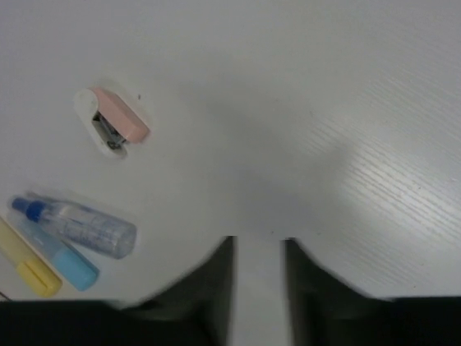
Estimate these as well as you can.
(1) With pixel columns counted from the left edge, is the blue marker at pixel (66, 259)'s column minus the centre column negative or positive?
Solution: negative
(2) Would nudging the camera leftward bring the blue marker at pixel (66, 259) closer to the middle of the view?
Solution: yes
